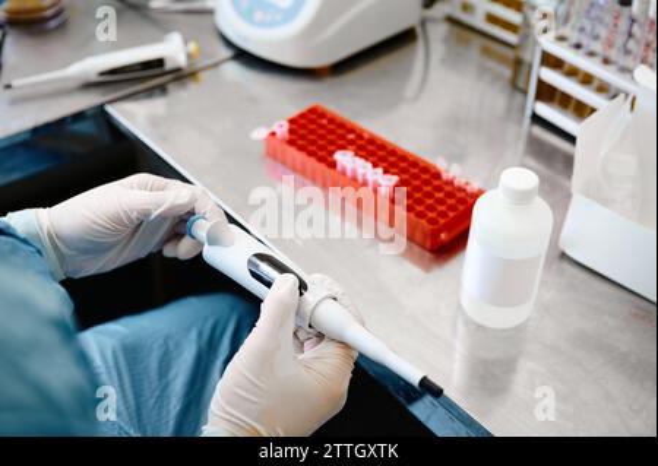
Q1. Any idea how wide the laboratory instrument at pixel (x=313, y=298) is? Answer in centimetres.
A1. Around 3.6 cm across.

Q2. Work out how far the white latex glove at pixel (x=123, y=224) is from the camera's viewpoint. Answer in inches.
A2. Maybe 37.5 in.

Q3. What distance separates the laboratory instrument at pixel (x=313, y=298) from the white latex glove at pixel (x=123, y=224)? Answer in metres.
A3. My estimate is 0.196 m.

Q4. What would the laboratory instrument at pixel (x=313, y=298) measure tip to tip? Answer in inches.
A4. That's around 9.6 in.

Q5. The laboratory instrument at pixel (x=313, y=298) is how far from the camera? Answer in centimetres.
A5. It's roughly 86.6 cm from the lens.

